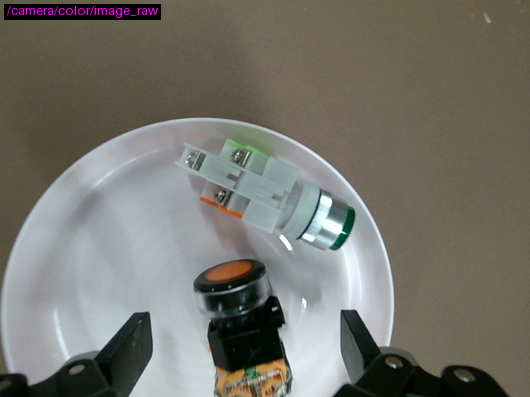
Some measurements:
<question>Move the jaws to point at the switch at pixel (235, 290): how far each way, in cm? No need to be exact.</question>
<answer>Shift 0cm to the left and 2cm up.</answer>
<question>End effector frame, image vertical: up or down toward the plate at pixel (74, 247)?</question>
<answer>Up, toward the plate at pixel (74, 247).</answer>
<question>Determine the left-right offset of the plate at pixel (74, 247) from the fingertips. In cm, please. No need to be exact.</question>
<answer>From here, 9cm to the left.</answer>
